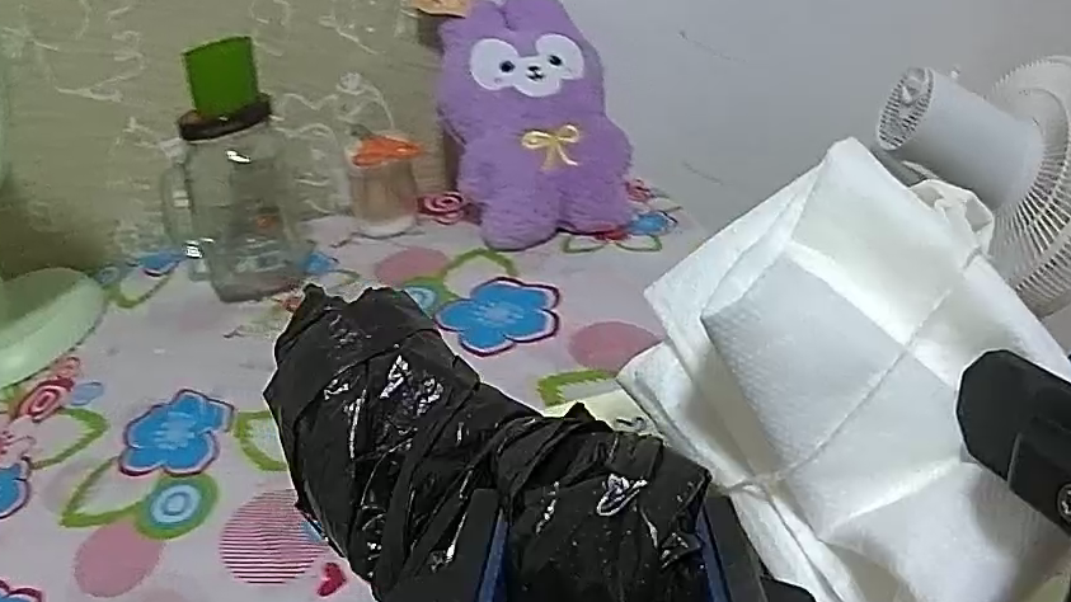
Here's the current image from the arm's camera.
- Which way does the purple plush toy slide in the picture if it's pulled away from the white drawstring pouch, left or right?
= left
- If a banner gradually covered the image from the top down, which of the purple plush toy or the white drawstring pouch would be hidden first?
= the purple plush toy
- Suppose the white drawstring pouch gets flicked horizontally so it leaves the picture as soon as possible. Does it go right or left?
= right
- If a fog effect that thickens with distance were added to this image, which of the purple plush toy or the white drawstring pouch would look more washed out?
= the purple plush toy
